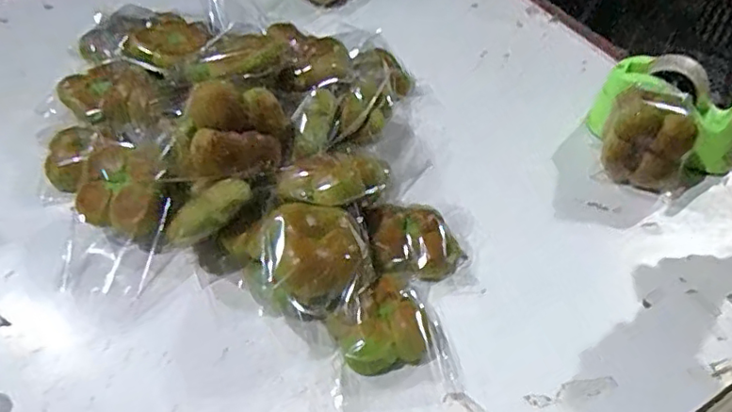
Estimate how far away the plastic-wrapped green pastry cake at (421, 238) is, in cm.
70.5
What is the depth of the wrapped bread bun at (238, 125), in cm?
65.8
